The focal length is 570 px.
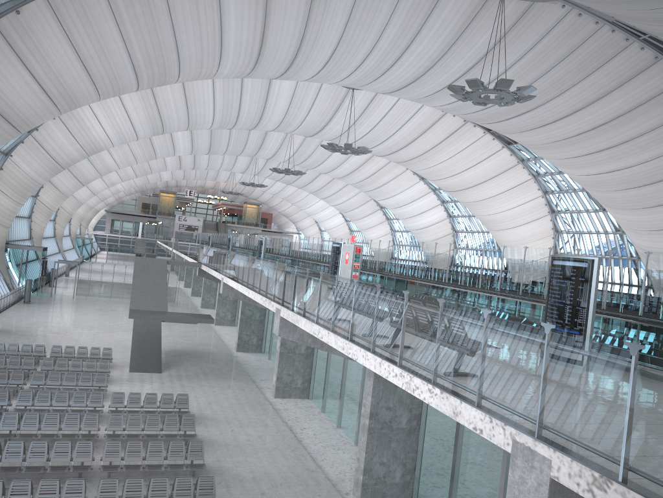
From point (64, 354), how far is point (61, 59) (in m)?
13.0

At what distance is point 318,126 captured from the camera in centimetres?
5006

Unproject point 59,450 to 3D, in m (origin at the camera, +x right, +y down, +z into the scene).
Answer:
(-7.05, 5.21, 14.87)

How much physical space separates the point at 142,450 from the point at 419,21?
76.1ft

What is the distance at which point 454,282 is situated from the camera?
732 inches

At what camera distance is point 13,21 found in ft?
74.4

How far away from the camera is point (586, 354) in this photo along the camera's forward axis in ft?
15.6

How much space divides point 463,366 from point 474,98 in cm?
2217

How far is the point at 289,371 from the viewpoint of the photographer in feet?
82.0

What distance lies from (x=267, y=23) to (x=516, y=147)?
29.4 metres

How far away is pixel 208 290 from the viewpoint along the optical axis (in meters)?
53.3

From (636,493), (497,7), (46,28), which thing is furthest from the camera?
(497,7)

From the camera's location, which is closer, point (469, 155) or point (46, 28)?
point (46, 28)

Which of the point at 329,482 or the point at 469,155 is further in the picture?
the point at 469,155

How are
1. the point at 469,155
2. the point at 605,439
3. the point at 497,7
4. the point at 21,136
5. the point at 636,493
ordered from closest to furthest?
the point at 636,493
the point at 605,439
the point at 497,7
the point at 21,136
the point at 469,155

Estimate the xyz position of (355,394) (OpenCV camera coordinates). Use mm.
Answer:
(845, 5196, 20524)

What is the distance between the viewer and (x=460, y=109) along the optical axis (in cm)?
3789

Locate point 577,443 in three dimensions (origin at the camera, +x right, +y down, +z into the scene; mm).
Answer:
(2037, 1613, 4759)

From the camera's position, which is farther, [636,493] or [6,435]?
[6,435]

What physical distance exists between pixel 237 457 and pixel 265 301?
4.99 m

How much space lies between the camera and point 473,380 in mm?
6245

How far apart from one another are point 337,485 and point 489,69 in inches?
960

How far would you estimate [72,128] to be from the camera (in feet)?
137
